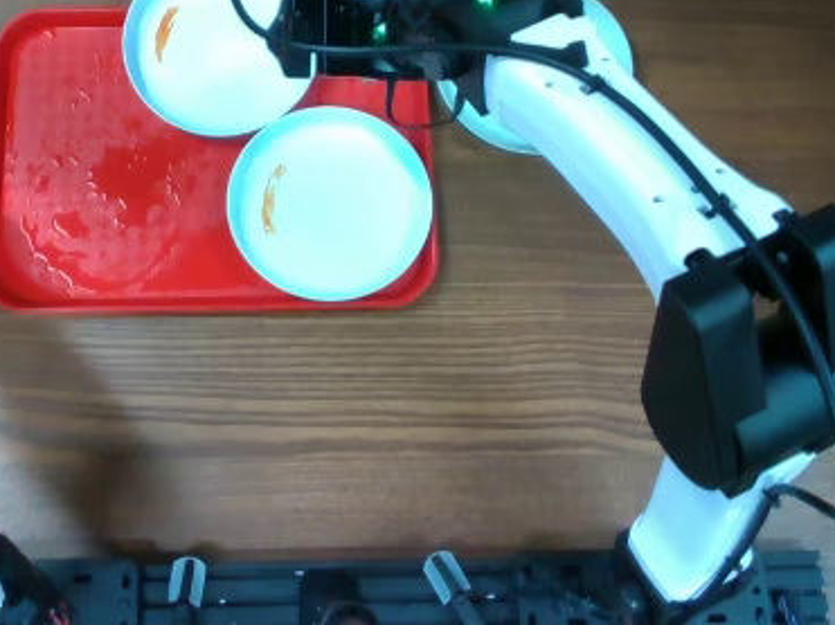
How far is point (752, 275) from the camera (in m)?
0.486
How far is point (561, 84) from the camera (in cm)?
54.4
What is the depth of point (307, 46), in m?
0.750
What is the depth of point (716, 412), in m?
0.462
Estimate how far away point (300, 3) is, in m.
0.745
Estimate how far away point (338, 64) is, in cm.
74.1
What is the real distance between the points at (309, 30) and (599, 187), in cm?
29.2
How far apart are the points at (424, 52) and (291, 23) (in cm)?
15.2
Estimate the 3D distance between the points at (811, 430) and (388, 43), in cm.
36.4
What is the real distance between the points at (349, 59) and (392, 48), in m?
0.044
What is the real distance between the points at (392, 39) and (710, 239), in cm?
30.1
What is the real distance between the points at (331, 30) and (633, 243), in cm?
30.1
